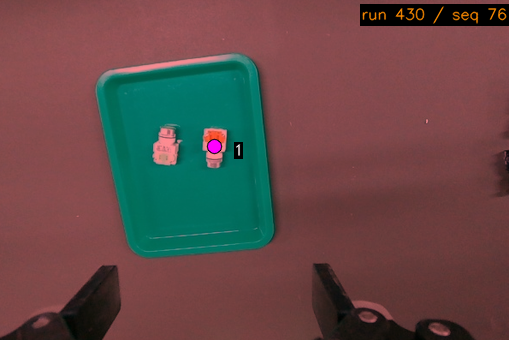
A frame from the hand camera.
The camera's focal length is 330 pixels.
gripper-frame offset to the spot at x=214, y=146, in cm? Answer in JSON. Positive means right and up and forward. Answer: {"right_cm": -2.9, "up_cm": 5.3, "forward_cm": 39.2}
